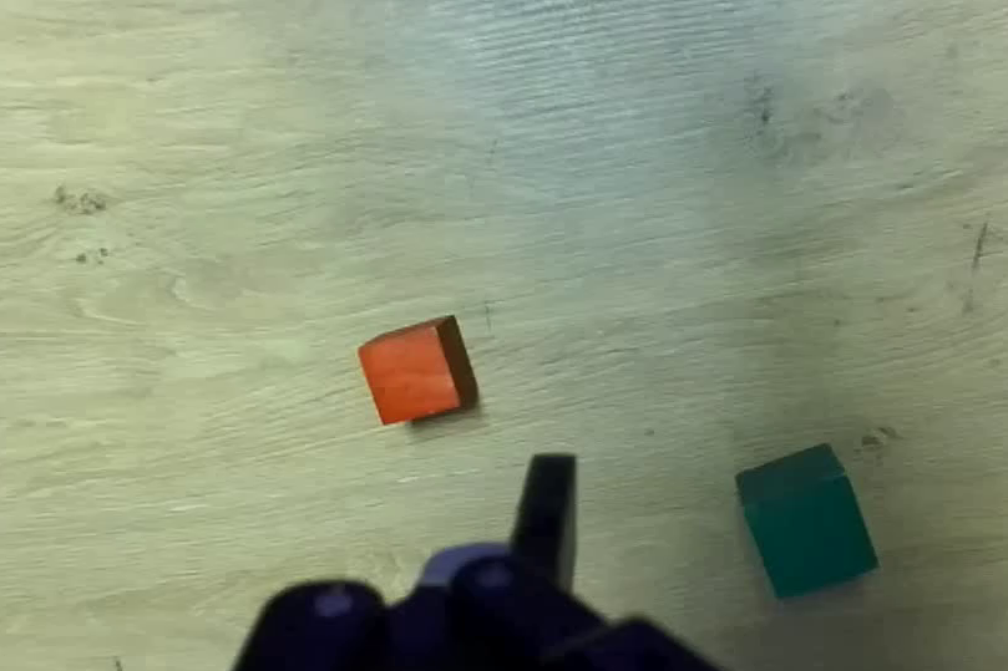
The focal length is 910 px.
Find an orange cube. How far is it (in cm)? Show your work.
Location: (410, 359)
Endpoints: (369, 386), (466, 358)
Size in the image = sqrt((466 - 369)**2 + (386 - 358)**2) = 101 px
Actual size ~ 4.6 cm
Depth = focal length * actual size / size in the image = 910 * 4.6 / 101 = 41.4 cm
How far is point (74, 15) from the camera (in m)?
0.420
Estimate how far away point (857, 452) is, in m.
0.457
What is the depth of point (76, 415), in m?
0.463
